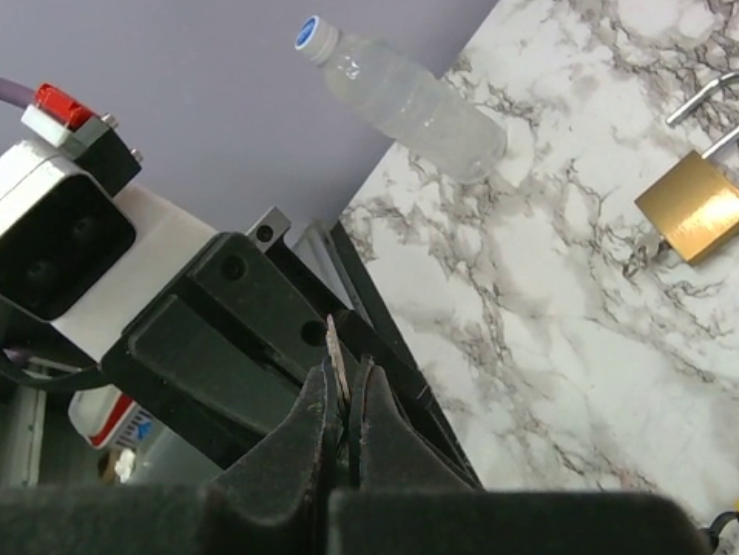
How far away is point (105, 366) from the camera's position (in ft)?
0.604

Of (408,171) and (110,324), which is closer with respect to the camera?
(110,324)

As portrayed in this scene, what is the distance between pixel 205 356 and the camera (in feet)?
0.592

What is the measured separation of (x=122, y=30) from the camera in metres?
0.596

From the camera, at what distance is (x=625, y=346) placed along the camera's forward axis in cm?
40.1

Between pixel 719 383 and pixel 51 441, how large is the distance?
291.8 cm

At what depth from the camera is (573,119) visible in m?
0.512

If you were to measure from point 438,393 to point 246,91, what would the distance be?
0.388m

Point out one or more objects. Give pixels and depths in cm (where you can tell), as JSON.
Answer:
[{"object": "clear plastic bottle", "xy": [404, 100]}, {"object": "larger plain brass padlock", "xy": [698, 208], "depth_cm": 38.2}]

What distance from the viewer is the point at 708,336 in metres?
0.362

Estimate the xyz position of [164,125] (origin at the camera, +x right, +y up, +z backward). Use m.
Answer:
(-0.221, 0.163, -0.661)

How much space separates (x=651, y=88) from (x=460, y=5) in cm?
29.3

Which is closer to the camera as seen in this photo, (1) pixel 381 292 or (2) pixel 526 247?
(2) pixel 526 247

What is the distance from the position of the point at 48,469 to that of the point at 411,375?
285.9 cm

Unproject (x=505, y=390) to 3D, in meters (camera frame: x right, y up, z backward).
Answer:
(0.105, -0.088, -0.465)

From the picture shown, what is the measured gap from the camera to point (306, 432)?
9.8 centimetres

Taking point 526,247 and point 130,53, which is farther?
point 130,53

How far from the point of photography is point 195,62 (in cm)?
63.3
